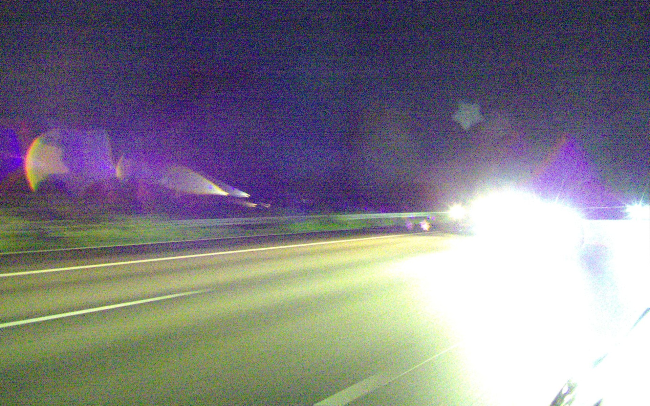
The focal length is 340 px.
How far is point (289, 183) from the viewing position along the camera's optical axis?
21.9 m

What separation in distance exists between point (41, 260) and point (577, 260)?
1381 centimetres

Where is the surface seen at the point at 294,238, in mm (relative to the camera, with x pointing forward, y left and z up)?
(13768, 1068, -1555)

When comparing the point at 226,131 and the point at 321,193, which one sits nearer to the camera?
the point at 226,131

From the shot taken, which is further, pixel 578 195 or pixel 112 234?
pixel 578 195

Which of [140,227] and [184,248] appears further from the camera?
[140,227]

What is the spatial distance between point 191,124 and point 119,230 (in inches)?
281

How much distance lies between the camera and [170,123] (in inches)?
778

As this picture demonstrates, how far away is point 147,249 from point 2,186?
43023 mm

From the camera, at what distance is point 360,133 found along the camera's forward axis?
2940cm

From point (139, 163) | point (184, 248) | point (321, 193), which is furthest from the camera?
point (321, 193)

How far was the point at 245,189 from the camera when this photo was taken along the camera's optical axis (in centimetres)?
1939

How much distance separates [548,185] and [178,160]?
7393cm

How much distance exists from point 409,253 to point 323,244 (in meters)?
3.40

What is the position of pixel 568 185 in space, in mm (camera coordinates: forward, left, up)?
(66342, -49035, 2653)

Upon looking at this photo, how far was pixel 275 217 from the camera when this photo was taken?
17034 mm

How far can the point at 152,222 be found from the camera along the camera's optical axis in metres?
13.1

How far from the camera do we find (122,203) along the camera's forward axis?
13.0 m

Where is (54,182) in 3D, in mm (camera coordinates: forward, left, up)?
(61499, 48742, 2858)

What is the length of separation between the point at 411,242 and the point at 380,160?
16945 millimetres

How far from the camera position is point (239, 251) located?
10.1 m

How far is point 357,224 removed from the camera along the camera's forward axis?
65.7ft

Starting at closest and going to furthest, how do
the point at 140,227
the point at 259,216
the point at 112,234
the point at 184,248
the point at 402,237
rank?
the point at 184,248
the point at 112,234
the point at 140,227
the point at 402,237
the point at 259,216
